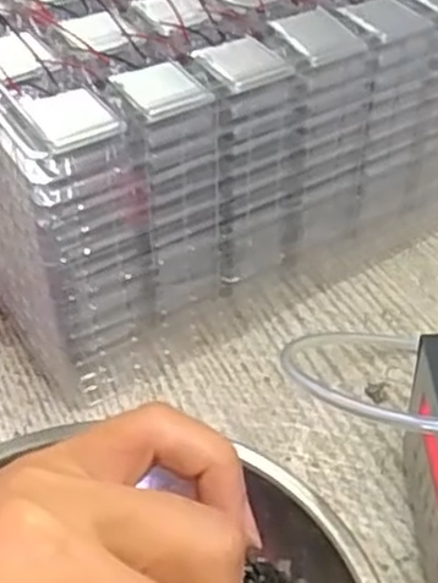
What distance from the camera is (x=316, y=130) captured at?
369 mm

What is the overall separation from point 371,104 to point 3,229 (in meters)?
0.178

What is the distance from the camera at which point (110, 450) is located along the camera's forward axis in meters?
0.188

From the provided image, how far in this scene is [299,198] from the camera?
14.93 inches

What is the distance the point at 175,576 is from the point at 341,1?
0.297 metres

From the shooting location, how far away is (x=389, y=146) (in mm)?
392

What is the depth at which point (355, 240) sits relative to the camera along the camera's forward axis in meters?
0.398

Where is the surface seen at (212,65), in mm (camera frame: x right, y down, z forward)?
(-3, -95, 339)

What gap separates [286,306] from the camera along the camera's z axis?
0.397 metres

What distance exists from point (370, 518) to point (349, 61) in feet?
0.622

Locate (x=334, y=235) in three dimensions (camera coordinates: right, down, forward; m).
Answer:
(0.055, -0.027, 0.384)

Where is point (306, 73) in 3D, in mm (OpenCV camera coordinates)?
(37, -91, 340)

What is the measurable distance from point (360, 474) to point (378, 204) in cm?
13.6

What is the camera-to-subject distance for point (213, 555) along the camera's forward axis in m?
0.168

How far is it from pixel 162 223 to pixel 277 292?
80 mm

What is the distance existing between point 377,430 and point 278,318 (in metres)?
0.079

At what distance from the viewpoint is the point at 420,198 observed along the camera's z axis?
1.332 feet

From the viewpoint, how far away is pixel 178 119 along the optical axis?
32.3cm
